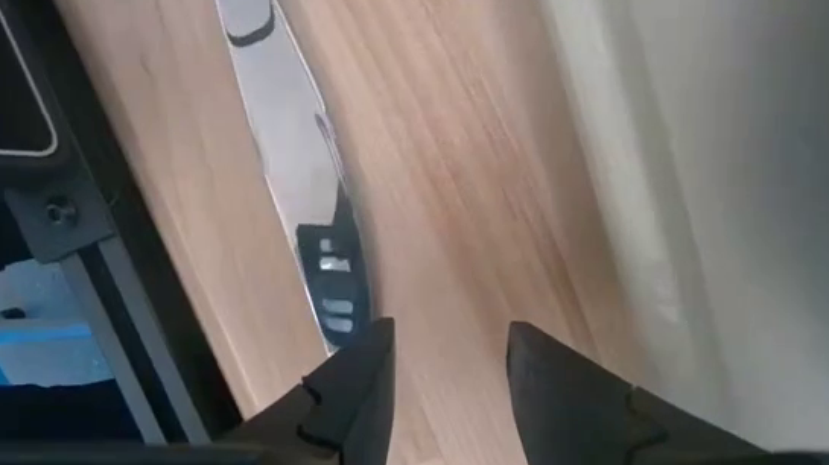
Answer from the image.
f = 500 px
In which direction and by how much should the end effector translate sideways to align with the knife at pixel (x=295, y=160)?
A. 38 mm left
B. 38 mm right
A.
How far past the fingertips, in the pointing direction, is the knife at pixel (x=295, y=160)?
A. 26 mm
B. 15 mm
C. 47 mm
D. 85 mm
A.
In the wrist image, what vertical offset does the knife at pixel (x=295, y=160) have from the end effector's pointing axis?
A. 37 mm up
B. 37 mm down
A.
